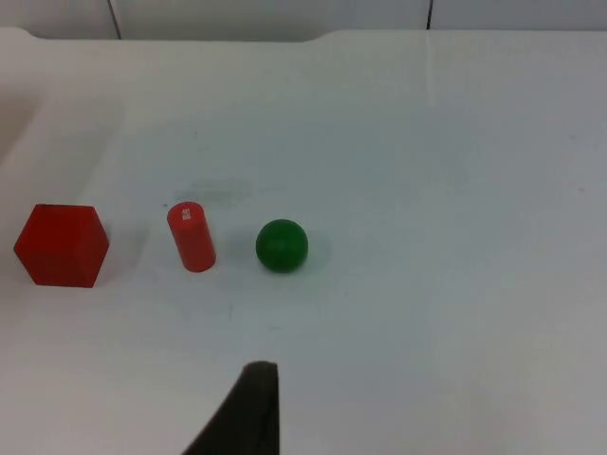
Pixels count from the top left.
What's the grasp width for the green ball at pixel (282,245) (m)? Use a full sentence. The span of the green ball at pixel (282,245) from edge to edge is 0.042 m.
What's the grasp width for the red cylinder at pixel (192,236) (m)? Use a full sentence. The span of the red cylinder at pixel (192,236) from edge to edge is 0.029 m.
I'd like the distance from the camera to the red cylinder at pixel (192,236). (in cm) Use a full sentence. The z-distance from the camera to the red cylinder at pixel (192,236) is 45.2 cm.
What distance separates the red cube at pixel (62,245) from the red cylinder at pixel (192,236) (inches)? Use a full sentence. The red cube at pixel (62,245) and the red cylinder at pixel (192,236) sit about 3.9 in from each other.
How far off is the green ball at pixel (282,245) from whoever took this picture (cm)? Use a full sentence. The estimated depth of the green ball at pixel (282,245) from the camera is 45.9 cm.
